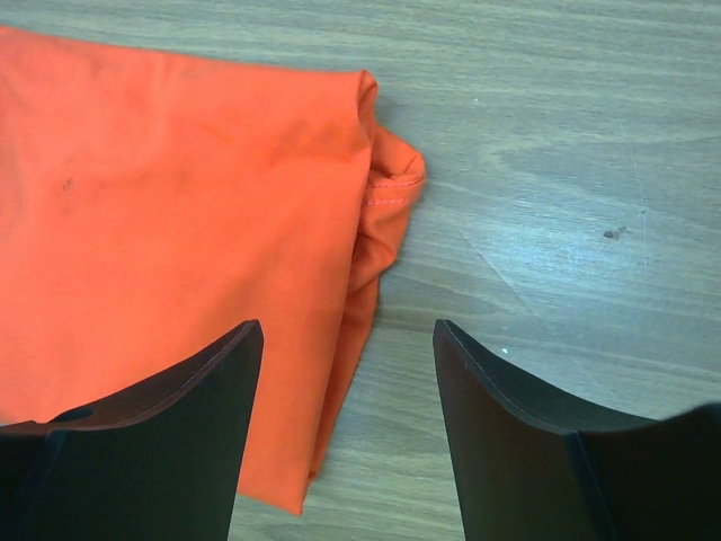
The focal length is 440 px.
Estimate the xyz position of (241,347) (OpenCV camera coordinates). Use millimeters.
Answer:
(-34, 21, 125)

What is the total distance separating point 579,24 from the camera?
0.659ft

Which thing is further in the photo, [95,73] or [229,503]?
[95,73]

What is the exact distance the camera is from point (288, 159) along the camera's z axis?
19.9 cm

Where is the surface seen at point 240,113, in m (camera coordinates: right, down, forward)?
(-0.055, -0.071, 0.196)

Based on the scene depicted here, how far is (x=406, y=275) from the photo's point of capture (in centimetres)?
22.0

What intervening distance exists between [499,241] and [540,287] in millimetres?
29

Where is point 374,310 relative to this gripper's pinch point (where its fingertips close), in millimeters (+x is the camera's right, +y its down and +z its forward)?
(12, -1, 73)

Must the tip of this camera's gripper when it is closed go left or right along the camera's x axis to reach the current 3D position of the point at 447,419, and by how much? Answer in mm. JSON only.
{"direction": "right", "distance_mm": 30}

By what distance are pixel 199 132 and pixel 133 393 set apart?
0.488 ft

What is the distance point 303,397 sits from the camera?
211mm

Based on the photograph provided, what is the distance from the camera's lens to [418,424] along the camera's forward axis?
0.223 meters

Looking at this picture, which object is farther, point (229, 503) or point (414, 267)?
point (414, 267)

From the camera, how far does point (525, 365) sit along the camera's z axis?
21.4cm

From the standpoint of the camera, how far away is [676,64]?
19.6 centimetres

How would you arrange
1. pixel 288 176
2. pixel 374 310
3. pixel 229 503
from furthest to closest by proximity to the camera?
pixel 374 310 > pixel 288 176 > pixel 229 503

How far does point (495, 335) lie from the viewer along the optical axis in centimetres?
21.5

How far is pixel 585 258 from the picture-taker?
0.679 feet

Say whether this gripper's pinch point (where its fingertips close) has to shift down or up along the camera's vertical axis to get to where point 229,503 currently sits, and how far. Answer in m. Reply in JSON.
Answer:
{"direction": "down", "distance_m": 0.039}

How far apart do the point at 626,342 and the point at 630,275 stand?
3.1 cm

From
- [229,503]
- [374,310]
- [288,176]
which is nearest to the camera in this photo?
[229,503]

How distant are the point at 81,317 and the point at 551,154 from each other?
242 mm

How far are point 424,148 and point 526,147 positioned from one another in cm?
4.8

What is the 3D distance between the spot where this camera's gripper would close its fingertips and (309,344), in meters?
0.060

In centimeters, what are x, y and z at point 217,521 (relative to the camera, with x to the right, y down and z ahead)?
(-3.5, 5.9, 10.4)

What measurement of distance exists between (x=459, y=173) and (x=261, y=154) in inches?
3.66
